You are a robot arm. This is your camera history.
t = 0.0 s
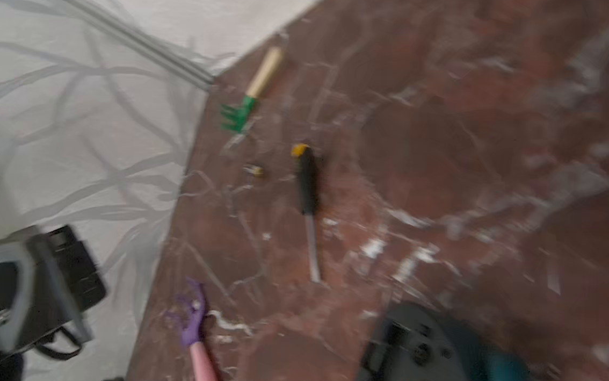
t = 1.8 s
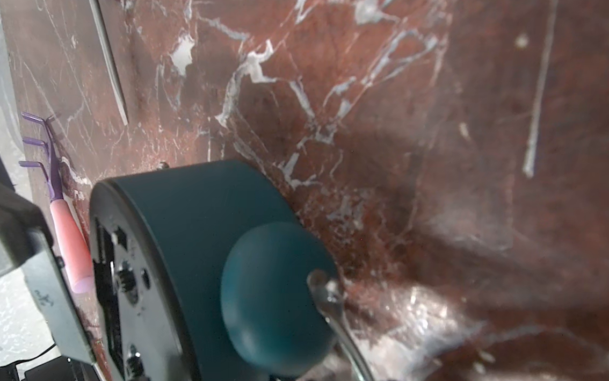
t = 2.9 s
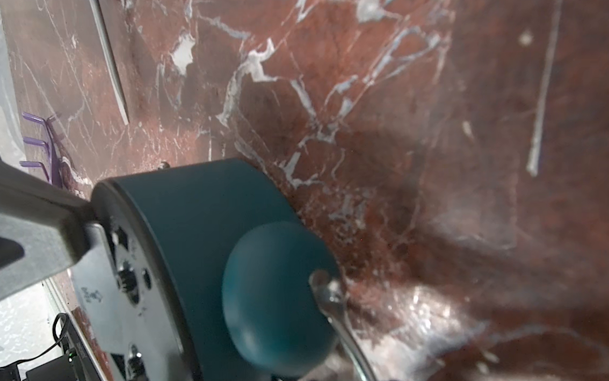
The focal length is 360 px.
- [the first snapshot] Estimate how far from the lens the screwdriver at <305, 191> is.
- The screwdriver at <305, 191> sits about 16.6 inches away.
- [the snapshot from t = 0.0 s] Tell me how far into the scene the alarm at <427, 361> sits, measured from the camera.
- I'd say 9.0 inches.
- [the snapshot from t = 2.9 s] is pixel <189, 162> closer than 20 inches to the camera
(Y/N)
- Y.
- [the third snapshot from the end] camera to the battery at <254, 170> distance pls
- Roughly 21.1 inches.
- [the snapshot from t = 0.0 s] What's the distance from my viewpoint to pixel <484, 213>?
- That's 11.4 inches.
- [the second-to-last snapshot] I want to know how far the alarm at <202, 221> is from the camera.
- Looks like 4.0 inches.
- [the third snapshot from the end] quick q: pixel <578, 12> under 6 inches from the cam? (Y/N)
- N.
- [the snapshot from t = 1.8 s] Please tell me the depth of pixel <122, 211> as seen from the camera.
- 3.8 inches, roughly.
